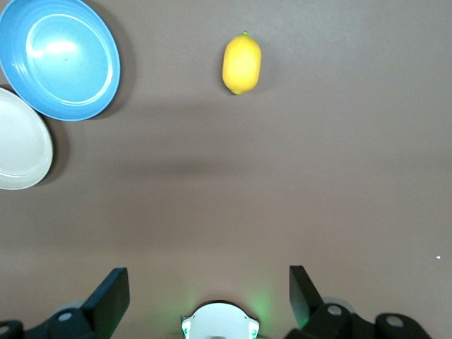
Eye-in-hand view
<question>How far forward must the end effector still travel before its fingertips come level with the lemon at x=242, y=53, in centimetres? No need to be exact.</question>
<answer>Approximately 26 cm.</answer>
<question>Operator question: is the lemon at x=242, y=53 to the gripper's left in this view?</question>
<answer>nope</answer>
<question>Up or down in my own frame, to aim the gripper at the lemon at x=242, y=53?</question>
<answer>Up.</answer>
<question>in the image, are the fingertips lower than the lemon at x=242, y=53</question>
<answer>Yep.</answer>
